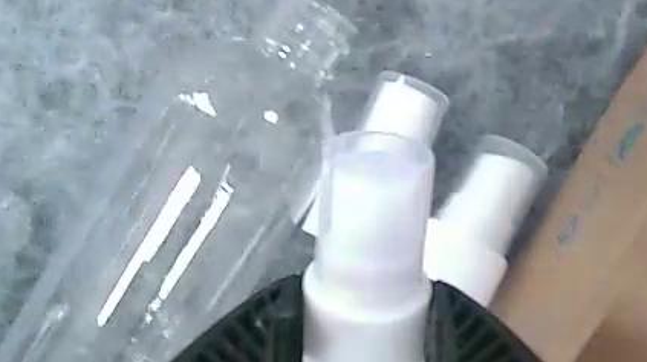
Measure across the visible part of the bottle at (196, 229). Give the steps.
Actual size ≈ 4.8 cm
Opposite edges: (104, 174), (265, 271)
Size in the image = √((265 - 104)² + (271 - 174)²) = 188 px
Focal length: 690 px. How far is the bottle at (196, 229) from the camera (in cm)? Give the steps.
Distance from the camera = focal length · actual size / size in the image = 690 · 4.8 / 188 = 17.6 cm
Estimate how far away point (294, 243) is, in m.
0.18
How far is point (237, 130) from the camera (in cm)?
17.4
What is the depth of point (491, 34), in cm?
16.7
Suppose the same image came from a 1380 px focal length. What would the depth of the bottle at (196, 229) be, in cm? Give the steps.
Distance from the camera = focal length · actual size / size in the image = 1380 · 4.8 / 188 = 35.2 cm
